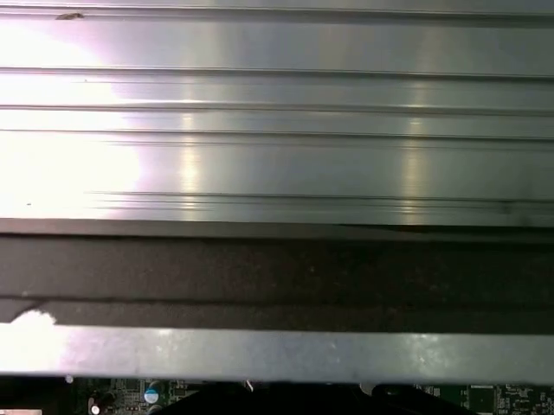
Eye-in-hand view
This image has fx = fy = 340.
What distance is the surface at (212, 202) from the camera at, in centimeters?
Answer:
22.5 cm
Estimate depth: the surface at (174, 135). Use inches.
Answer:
8.8 in
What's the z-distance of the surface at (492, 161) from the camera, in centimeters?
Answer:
22.0 cm
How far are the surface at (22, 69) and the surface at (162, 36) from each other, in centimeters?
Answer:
9.5 cm
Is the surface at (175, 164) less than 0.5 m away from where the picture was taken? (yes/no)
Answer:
yes
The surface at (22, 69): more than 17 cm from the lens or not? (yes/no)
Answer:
yes
